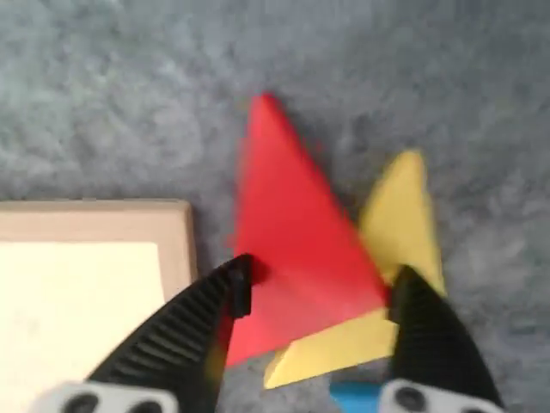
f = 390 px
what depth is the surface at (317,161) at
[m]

0.114 m.

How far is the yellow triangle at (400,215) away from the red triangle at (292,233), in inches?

1.3 in.

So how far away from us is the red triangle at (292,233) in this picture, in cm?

11.4 cm.

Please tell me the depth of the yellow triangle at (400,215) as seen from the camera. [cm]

11.6 cm.

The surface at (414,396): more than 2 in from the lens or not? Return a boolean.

True

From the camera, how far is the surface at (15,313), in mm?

134 mm.

